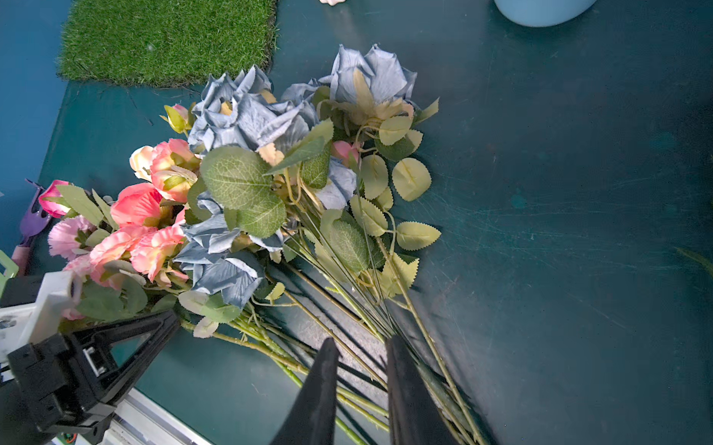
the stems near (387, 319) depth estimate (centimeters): 25.4
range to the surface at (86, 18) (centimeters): 48.4
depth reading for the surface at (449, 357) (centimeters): 24.5
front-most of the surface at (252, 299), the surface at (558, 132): surface at (558, 132)
